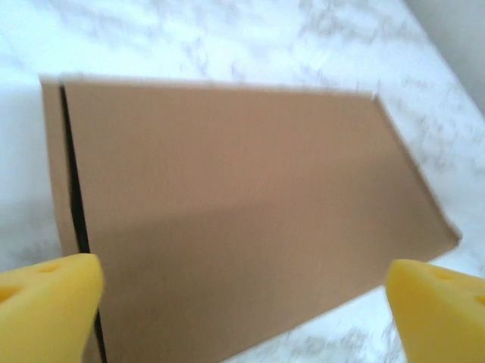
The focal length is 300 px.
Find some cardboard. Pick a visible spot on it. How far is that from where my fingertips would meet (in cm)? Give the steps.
Where the fingertips would meet: pixel (244, 272), depth ≈ 9.5 cm
Cardboard: pixel (245, 209), depth ≈ 18.3 cm
Forward = object depth − fingertip depth = 18.3 − 9.5 = 8.8 cm
Right of the fingertips ≈ 0.1 cm
Down from the fingertips ≈ -1.1 cm
Distance = √(forward² + right² + down²) = √(8.8² + 0.1² + (-1.1)²) = 8.9 cm
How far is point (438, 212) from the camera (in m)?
0.26
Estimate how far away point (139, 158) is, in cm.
16.8
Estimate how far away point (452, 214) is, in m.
0.36
